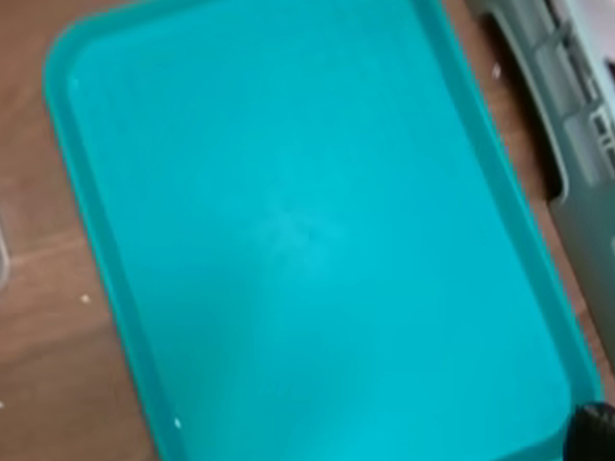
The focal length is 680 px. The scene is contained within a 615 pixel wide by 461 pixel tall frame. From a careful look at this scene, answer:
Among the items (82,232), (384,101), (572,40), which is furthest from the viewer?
(384,101)

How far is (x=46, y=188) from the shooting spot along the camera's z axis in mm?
478

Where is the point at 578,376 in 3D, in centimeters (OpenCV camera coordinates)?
(18.9, 10.2, 50.2)

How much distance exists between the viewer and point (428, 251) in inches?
19.88

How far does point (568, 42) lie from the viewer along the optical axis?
0.450 m

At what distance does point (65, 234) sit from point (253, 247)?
136 mm

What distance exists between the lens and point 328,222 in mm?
498

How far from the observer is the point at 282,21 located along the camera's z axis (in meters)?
0.511

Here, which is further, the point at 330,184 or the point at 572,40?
the point at 330,184

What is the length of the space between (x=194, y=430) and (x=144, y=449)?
3.7 cm

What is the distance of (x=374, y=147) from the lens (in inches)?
20.04

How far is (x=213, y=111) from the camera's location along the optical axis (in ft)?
1.632

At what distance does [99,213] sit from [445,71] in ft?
0.917

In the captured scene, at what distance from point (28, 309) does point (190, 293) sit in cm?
11.6

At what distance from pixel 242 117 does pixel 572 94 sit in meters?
0.226

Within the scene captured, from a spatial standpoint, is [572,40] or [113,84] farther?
[113,84]

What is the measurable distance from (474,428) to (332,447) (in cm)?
10.1

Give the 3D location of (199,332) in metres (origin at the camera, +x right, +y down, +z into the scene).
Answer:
(-0.077, 0.072, 0.479)

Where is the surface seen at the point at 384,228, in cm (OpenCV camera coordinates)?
(5.5, -0.2, 50.3)

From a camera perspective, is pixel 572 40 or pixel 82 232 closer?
pixel 572 40

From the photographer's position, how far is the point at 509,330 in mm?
505

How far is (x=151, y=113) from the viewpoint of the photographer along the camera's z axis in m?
0.491

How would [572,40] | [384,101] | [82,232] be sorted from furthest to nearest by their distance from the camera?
[384,101] > [82,232] > [572,40]
